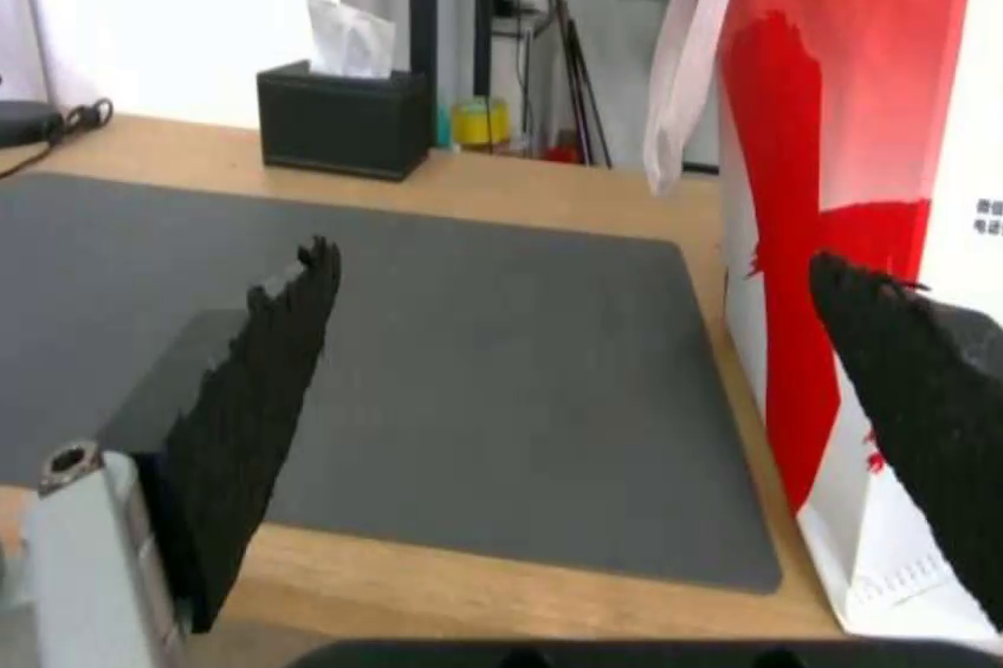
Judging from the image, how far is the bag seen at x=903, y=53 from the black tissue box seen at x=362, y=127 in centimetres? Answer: approx. 63.8 centimetres
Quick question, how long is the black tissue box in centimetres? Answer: approx. 23.0 centimetres
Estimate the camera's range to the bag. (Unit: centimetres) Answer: approx. 23.7 centimetres
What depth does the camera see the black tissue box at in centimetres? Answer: approx. 74.8 centimetres
